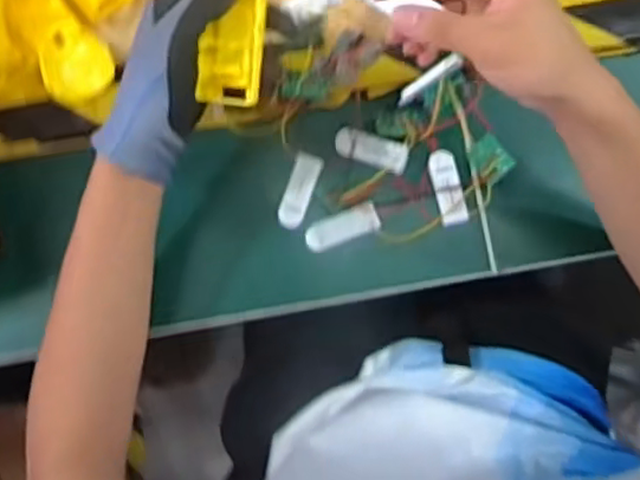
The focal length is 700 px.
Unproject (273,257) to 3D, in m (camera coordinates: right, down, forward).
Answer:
(-0.038, 0.014, 0.575)

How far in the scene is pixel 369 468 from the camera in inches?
19.63

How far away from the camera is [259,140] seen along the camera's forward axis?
0.565 m

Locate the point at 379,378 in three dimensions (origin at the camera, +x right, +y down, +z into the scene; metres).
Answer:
(0.050, 0.117, 0.591)

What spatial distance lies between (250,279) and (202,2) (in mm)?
232

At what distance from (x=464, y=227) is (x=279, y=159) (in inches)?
6.27

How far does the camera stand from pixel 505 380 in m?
0.590

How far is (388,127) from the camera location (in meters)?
0.557

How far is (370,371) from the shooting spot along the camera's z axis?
611 mm

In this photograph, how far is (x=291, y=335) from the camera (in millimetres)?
632

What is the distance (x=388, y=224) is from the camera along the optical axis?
0.561 m

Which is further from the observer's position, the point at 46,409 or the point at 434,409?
the point at 434,409

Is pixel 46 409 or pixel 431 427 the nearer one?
pixel 46 409

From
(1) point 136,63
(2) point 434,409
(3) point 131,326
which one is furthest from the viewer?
(2) point 434,409

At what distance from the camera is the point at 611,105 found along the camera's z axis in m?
0.413

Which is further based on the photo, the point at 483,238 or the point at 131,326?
the point at 483,238

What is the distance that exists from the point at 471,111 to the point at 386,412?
0.813ft

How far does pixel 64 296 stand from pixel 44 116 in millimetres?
171

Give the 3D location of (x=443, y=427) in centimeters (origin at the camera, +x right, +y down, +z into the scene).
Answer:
(9.6, 14.6, 54.6)

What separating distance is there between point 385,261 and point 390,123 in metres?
0.112

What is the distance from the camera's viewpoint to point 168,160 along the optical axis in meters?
0.474

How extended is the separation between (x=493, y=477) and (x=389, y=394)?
3.86 inches

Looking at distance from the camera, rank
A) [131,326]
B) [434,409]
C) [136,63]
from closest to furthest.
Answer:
[136,63], [131,326], [434,409]
